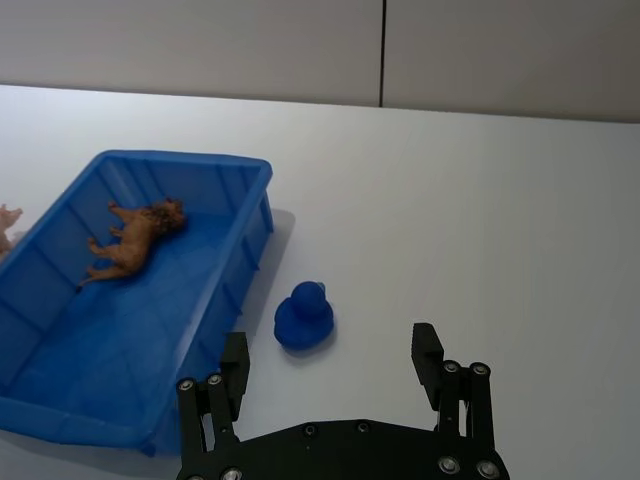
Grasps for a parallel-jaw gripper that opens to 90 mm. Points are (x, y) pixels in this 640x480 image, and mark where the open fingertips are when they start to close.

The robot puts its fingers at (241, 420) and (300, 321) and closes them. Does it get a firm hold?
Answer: No

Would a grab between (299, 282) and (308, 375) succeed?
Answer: Yes

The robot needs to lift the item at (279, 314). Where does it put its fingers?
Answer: [[284, 366], [329, 285]]

